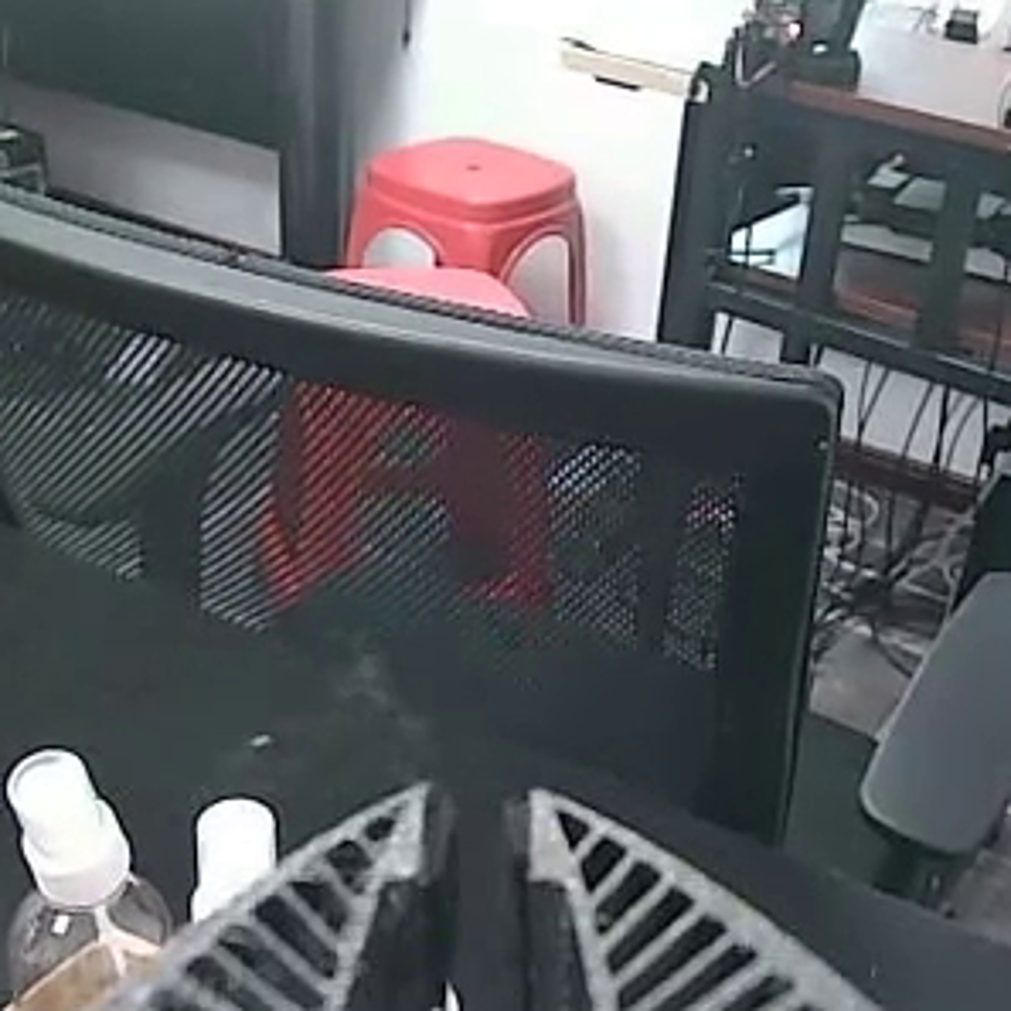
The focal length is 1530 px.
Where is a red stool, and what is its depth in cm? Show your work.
Pixel: (478, 202)
Edges: (364, 187), (584, 247)
Apparent size = sqrt((584 - 364)^2 + (247 - 187)^2) = 228 px
Real size: about 28.8 cm
Depth = focal length * real size / apparent size = 1530 * 28.8 / 228 = 193.3 cm
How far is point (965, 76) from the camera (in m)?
1.176
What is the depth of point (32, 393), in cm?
56.1
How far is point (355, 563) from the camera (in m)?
0.548
